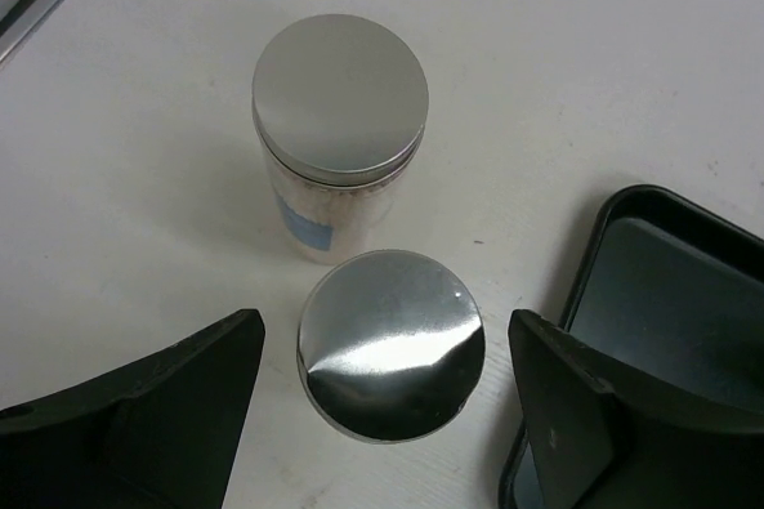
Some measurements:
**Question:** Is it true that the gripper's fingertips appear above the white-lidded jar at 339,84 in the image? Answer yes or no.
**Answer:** no

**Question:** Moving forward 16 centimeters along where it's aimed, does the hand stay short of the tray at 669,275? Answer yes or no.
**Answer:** no

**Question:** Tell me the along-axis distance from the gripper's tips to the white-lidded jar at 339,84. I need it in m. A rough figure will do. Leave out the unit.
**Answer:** 0.07

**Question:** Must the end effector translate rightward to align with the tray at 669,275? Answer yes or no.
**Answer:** yes

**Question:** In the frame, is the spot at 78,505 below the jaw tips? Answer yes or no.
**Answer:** yes

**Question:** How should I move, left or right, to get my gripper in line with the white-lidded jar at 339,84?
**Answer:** left

